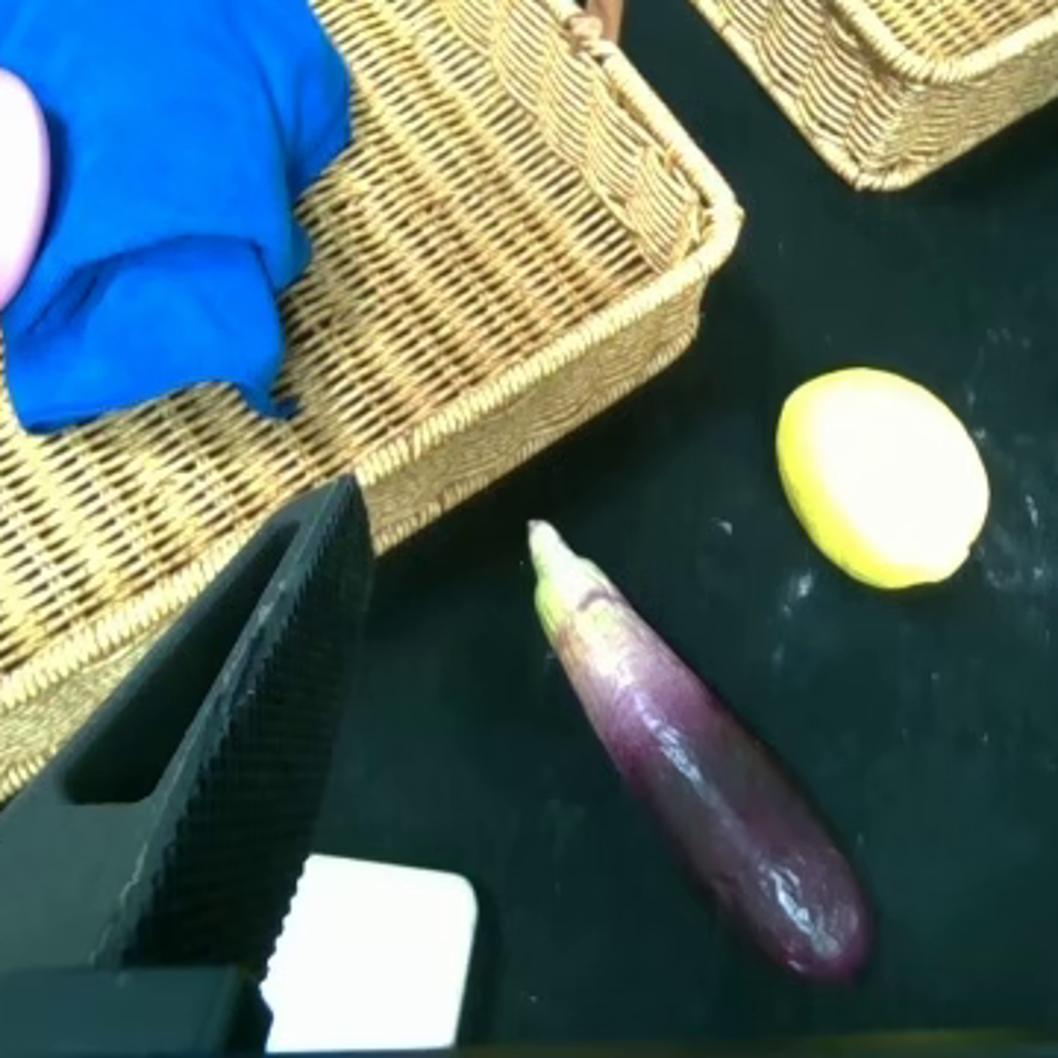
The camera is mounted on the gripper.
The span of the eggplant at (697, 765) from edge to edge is 0.038 m.
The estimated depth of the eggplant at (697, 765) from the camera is 0.289 m.
